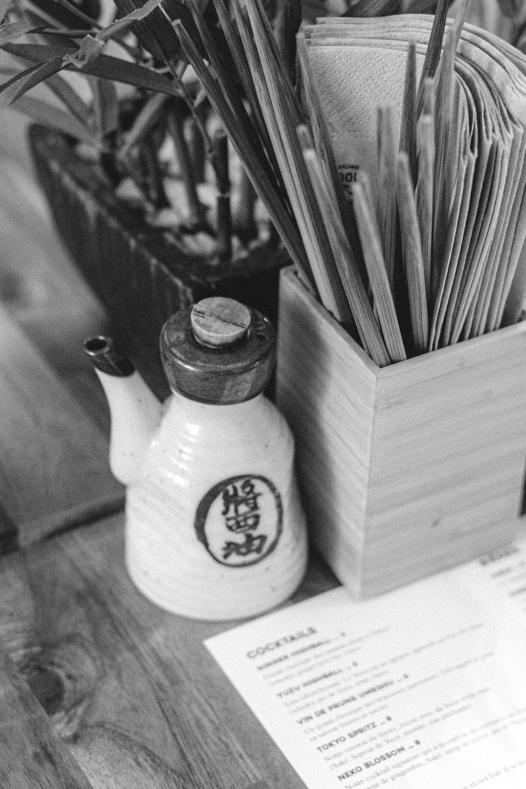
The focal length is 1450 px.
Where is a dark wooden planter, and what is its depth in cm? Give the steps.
Position in the image: (140, 257)
Opposite edges: (30, 148), (274, 324)
Apparent size = sqrt((274 - 30)^2 + (324 - 148)^2) = 301 px
Actual size ≈ 13.9 cm
Depth = focal length * actual size / apparent size = 1450 * 13.9 / 301 = 67.0 cm
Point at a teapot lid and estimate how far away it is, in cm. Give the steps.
Position in the image: (218, 351)
Opposite edges: (161, 348), (275, 354)
Apparent size = sqrt((275 - 161)^2 + (354 - 348)^2) = 114 px
Actual size ≈ 4.4 cm
Depth = focal length * actual size / apparent size = 1450 * 4.4 / 114 = 56.0 cm
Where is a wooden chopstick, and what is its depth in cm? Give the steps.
Position in the image: (346, 259)
Opposite edges: (300, 126), (381, 365)
Apparent size = sqrt((381 - 300)^2 + (365 - 126)^2) = 252 px
Actual size ≈ 9.2 cm
Depth = focal length * actual size / apparent size = 1450 * 9.2 / 252 = 52.9 cm
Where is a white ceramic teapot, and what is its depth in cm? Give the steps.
Position in the image: (207, 466)
Opposite edges: (188, 308), (226, 618)
Apparent size = sqrt((226 - 188)^2 + (618 - 308)^2) = 312 px
Actual size ≈ 12.5 cm
Depth = focal length * actual size / apparent size = 1450 * 12.5 / 312 = 58.1 cm
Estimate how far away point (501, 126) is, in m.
0.517
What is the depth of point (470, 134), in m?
0.518
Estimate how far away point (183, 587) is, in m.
0.596
